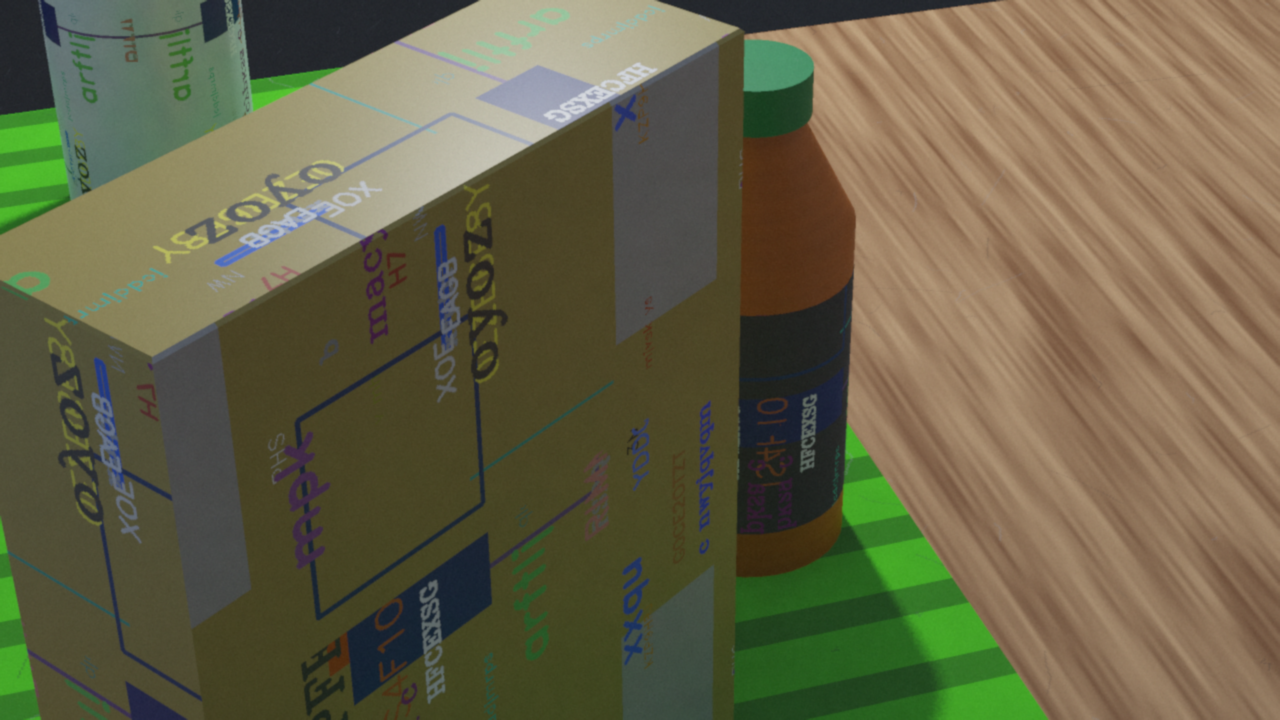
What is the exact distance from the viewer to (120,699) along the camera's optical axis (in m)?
0.444

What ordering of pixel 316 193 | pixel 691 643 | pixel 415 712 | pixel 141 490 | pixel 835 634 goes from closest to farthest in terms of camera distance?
pixel 141 490 → pixel 316 193 → pixel 415 712 → pixel 691 643 → pixel 835 634

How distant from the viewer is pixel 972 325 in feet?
2.493

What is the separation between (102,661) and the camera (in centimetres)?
44.2

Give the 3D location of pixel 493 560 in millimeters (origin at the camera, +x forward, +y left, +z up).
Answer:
(482, 30, -41)

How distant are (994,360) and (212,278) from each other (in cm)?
38.6

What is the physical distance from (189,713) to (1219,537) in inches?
13.47

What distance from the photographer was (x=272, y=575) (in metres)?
0.427

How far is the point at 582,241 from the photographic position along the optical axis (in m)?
0.468

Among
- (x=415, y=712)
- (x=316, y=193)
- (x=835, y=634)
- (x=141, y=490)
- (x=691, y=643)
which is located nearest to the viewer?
(x=141, y=490)

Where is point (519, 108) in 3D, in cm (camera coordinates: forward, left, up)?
(45.8, 2.4, 4.9)

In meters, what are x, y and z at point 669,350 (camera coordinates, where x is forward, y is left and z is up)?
(0.508, -0.006, 0.002)

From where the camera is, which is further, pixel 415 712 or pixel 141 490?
pixel 415 712

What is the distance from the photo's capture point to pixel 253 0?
9.124 feet

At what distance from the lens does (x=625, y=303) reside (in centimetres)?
48.8

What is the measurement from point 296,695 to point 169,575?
46mm

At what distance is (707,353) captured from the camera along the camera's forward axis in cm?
52.1

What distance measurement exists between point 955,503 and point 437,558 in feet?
0.823

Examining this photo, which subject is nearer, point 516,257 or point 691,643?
point 516,257

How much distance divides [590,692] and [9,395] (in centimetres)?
16.6

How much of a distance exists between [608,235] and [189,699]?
0.411ft

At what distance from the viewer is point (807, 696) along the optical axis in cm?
60.8
